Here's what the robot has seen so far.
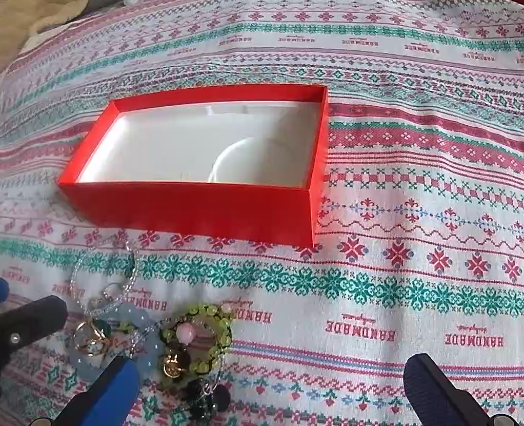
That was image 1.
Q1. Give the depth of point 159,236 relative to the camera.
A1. 225 mm

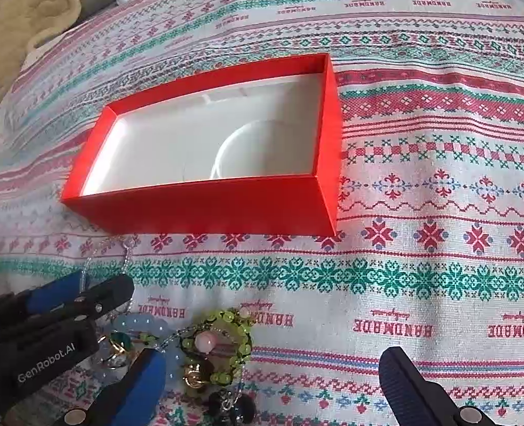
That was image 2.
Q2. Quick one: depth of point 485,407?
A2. 104 mm

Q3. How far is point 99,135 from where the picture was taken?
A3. 227 mm

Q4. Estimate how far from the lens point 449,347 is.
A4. 124 mm

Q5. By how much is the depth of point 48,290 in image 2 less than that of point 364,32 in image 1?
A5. 131 mm

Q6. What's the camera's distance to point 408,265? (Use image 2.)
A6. 151 mm

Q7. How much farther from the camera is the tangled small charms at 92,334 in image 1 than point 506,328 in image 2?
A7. 59 mm

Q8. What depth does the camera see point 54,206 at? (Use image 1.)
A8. 253 mm

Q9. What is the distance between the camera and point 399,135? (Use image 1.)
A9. 226 mm

